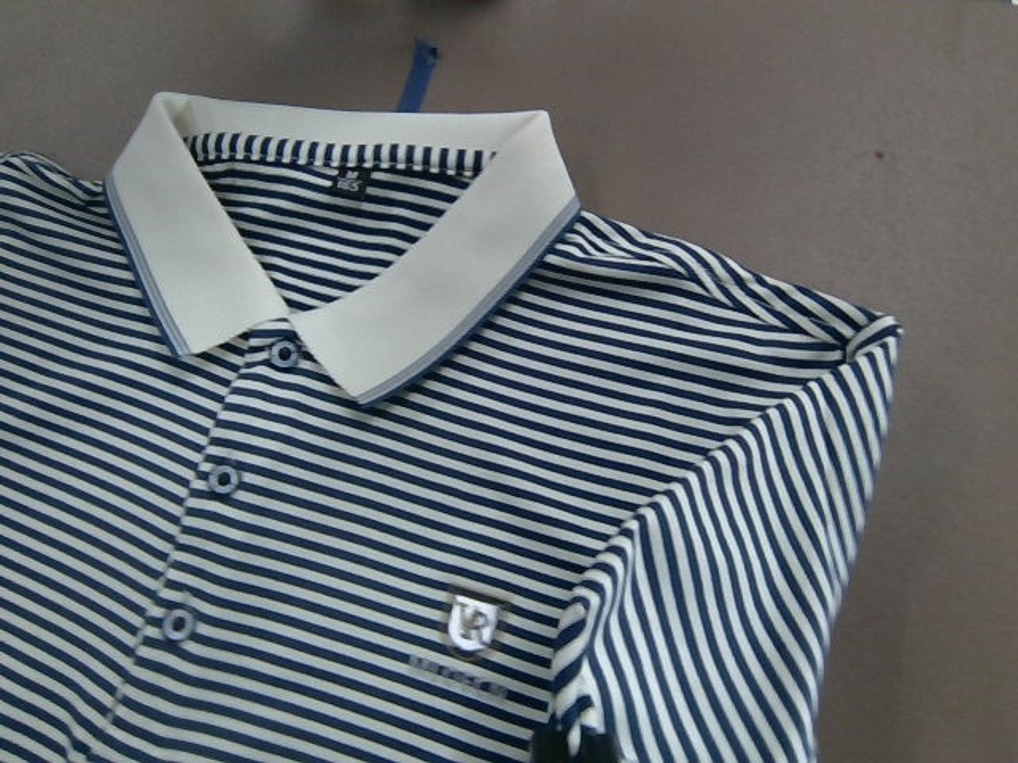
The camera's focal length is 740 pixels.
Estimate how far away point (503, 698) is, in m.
0.22
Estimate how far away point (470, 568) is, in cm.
23.9
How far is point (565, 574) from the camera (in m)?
0.24
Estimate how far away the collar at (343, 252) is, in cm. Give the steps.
True size ≈ 16.1 cm
Edges: (124, 242), (534, 262)
Apparent size = √((534 - 124)² + (262 - 242)²) = 410 px
Depth = focal length · true size / apparent size = 740 · 16.1 / 410 = 29.1 cm
